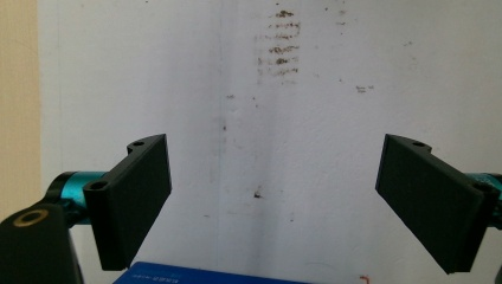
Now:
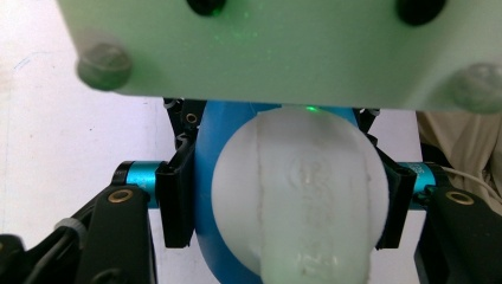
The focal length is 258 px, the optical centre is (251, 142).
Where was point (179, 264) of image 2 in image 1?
[239, 157]
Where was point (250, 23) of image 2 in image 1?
out of view
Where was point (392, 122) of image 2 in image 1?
out of view
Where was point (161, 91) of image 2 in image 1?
out of view
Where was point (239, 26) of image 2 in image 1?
out of view
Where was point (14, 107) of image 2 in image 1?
out of view
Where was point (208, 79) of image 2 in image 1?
out of view
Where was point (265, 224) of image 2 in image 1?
out of view
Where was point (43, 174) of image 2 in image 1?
[96, 49]
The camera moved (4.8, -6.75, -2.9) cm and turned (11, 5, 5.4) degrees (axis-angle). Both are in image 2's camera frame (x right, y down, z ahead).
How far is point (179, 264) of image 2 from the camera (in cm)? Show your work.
Match in image 1: (239, 157)
Lens distortion: small
Without the rotation = (239, 157) rotated by (-11, -5, -5.4) degrees = (219, 210)
Disparity in y = 210 - 264 = -54 px
Pixels from centre = 210 - 142 = 68 px
Depth = (focal length × move down - pixels from centre × move ahead) / disparity = (258 × (-6.75) - 68 × (-2.9)) / (-54) = (-1741.5 - (-197.2)) / (-54) = -1544.3 / (-54) = 28.6 cm
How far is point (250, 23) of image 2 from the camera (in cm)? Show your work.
Match in image 1: out of view, so can't triangulate
Depth ≈ 4.2 cm
